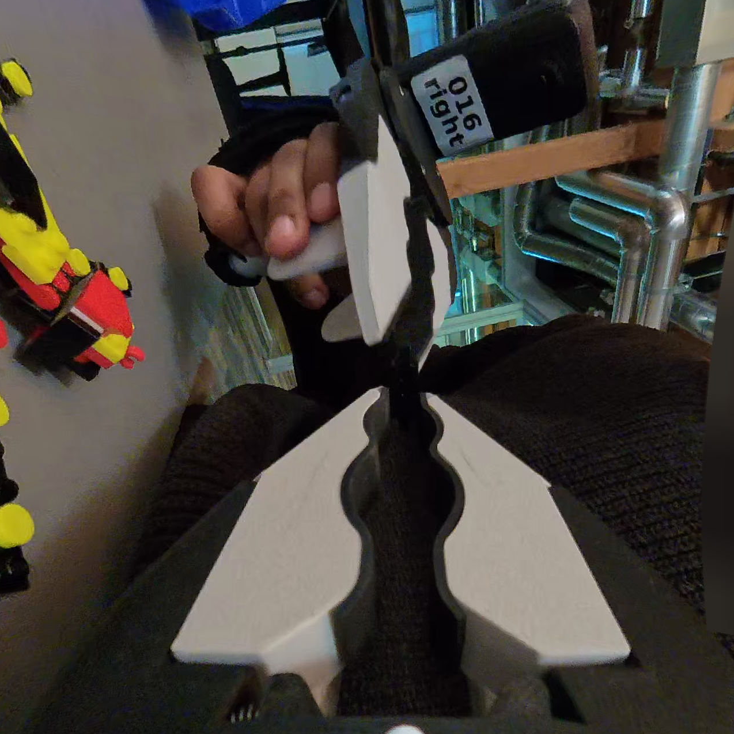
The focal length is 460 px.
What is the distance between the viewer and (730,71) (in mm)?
2720

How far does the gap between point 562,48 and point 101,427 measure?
0.757 ft

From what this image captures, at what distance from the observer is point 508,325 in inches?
185.83

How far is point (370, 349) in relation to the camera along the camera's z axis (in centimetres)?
34.2

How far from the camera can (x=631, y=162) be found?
3.207 meters

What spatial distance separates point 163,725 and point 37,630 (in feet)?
0.227

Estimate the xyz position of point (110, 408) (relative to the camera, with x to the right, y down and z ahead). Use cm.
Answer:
(-8.3, 1.6, 16.1)

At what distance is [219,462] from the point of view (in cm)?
16.7

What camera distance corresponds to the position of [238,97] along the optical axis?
2.363 m

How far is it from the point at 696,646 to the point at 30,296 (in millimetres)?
148

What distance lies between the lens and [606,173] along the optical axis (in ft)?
9.611

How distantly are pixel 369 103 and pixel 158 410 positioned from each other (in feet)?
0.465

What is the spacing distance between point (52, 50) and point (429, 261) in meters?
0.160

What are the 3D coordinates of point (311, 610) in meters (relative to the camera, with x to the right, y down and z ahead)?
(-0.008, 0.037, 0.065)

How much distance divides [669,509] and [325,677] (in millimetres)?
156

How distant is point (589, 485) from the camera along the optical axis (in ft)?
0.588

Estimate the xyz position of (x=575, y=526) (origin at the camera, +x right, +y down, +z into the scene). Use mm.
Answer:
(39, 30, 78)

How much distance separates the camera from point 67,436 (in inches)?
5.30
